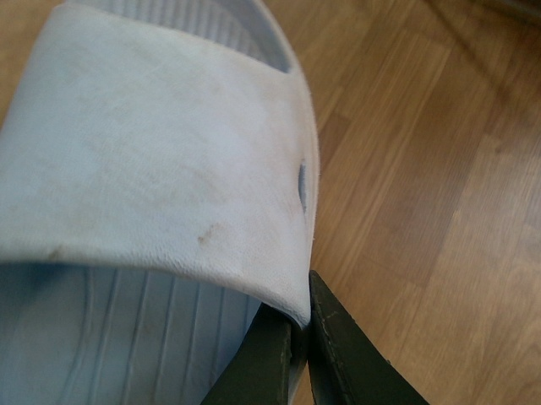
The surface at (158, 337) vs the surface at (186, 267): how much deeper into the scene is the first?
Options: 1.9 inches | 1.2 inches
1.9 inches
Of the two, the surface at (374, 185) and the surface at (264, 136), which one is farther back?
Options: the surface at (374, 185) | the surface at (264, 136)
the surface at (374, 185)
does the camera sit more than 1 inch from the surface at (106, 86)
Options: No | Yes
Yes
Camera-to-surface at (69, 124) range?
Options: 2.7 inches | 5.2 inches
2.7 inches
